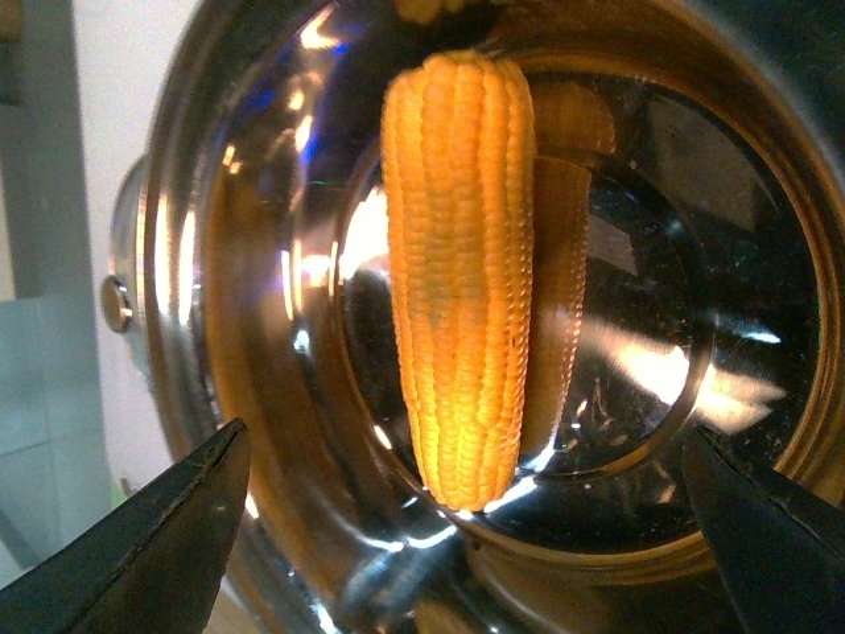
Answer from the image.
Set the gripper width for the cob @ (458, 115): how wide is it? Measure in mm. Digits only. 43
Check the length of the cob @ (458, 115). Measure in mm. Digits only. 142
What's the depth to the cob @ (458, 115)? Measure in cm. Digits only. 13.7
